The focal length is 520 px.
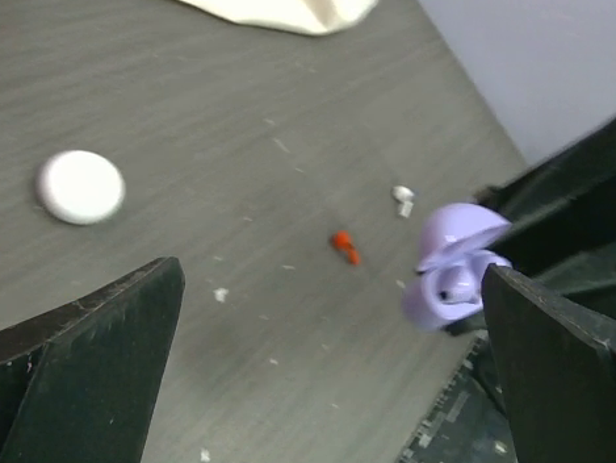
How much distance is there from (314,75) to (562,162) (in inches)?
13.33

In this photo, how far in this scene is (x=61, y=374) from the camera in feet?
0.286

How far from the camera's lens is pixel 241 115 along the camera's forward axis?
44.8 cm

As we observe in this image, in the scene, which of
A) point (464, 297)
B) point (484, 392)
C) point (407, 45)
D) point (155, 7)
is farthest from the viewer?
point (407, 45)

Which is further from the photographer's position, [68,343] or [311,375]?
[311,375]

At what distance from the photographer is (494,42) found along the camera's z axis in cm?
70.4

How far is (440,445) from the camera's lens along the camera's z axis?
44.2 cm

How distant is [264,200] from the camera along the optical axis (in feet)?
1.414

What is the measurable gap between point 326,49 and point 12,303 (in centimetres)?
38.9

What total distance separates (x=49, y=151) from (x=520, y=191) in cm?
29.4

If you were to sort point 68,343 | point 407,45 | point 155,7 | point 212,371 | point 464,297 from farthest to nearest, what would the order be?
1. point 407,45
2. point 155,7
3. point 212,371
4. point 464,297
5. point 68,343

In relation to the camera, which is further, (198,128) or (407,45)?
(407,45)

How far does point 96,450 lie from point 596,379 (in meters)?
0.091

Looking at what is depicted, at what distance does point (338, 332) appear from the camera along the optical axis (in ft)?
1.396

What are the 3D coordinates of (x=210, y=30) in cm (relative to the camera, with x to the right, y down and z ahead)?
(-8.8, -18.2, 46.3)

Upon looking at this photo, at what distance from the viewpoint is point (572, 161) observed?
225 millimetres

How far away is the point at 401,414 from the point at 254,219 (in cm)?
20.4

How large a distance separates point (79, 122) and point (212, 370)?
0.194m

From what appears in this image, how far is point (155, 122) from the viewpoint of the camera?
398mm

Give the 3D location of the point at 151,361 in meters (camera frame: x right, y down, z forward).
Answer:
(-0.038, 0.031, 0.129)

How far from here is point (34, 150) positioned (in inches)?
13.40

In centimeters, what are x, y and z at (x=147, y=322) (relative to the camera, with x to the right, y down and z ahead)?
(-3.8, 2.1, 12.5)

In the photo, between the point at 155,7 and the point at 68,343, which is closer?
the point at 68,343
